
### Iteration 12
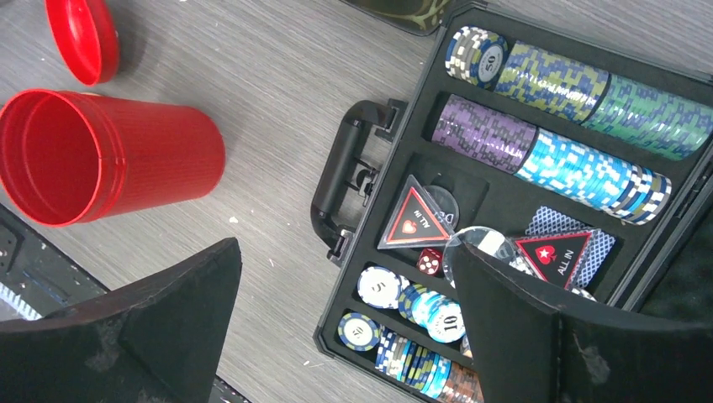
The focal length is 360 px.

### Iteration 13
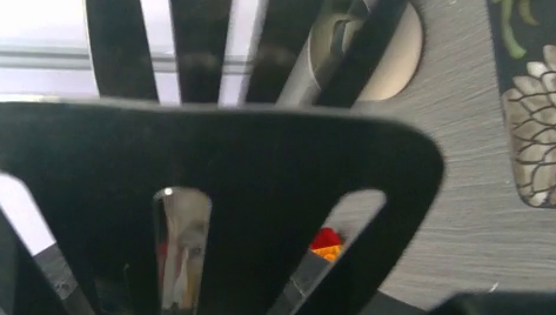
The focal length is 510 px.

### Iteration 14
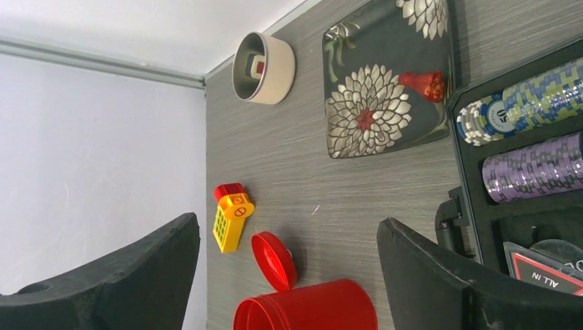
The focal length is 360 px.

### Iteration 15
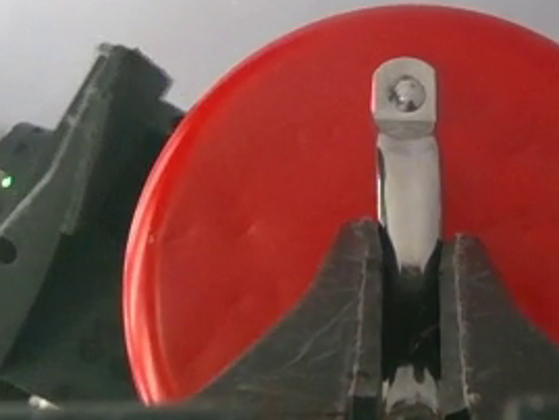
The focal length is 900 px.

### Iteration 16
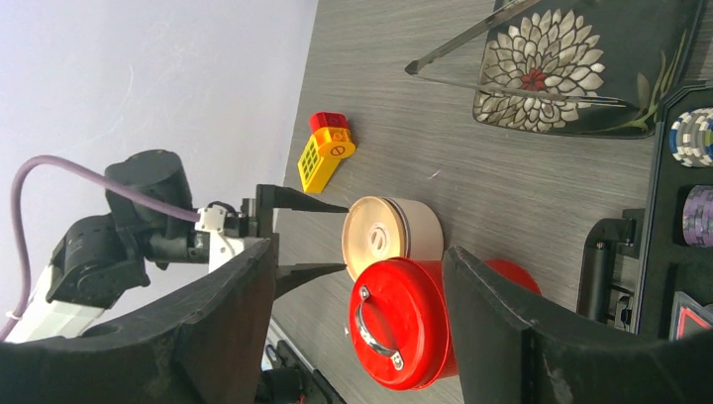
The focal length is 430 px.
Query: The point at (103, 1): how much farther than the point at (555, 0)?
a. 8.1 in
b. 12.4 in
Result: b.
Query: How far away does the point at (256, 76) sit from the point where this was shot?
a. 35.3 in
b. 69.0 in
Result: a.
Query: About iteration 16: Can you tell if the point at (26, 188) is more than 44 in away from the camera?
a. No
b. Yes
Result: a.
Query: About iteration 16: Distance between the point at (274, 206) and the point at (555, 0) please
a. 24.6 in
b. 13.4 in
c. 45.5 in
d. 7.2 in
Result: b.
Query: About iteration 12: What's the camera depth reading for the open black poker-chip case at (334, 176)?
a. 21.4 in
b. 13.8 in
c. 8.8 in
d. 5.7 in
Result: b.
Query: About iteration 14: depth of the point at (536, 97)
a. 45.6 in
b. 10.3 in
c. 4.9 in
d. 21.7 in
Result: b.
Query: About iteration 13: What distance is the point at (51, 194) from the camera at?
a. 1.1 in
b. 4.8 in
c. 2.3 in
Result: c.
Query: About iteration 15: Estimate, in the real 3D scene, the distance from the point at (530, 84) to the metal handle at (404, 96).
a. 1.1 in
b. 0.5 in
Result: a.
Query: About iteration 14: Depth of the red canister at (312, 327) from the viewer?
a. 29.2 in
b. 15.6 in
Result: b.
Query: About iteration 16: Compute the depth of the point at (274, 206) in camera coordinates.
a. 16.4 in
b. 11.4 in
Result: a.
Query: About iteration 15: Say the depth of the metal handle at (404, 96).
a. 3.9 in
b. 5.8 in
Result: b.
